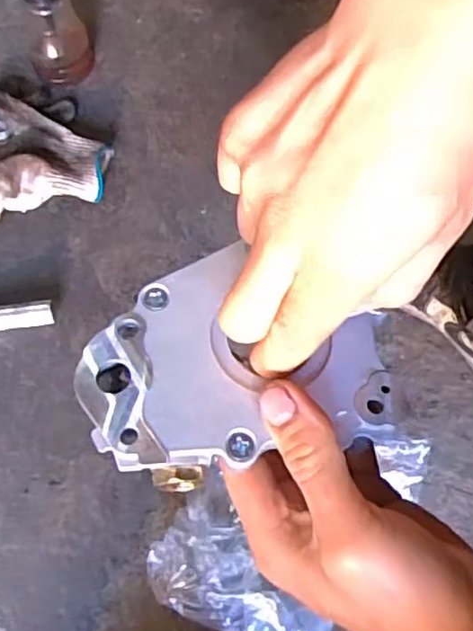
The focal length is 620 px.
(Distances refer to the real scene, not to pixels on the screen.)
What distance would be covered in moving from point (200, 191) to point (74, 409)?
0.883 ft

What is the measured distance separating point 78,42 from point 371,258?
1.845 ft

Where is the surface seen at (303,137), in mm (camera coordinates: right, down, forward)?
(22, -60, 204)

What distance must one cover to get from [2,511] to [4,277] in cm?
20.6

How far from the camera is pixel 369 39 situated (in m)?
0.187

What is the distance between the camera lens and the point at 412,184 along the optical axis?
0.196 m

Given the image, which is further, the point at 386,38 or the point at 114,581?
the point at 114,581

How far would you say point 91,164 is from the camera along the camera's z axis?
2.001ft

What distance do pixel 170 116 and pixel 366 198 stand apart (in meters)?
0.544

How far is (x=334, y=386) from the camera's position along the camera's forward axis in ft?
0.886

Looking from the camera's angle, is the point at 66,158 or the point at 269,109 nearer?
the point at 269,109

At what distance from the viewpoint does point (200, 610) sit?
0.484m

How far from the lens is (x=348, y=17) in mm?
193

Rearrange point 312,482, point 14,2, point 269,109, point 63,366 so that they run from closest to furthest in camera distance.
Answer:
point 269,109
point 312,482
point 63,366
point 14,2

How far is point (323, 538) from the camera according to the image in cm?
22.8

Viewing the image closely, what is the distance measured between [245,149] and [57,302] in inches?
16.06

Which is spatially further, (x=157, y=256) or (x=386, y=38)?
(x=157, y=256)

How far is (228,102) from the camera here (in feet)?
2.396

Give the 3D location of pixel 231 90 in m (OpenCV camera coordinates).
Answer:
(-0.006, -0.275, 0.737)

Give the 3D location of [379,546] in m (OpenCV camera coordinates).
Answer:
(0.049, 0.079, 0.223)

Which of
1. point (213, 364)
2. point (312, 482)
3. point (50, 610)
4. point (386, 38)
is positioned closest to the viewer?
point (386, 38)

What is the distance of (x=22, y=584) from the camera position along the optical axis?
0.512 meters

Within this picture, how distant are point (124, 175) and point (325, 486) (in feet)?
1.606
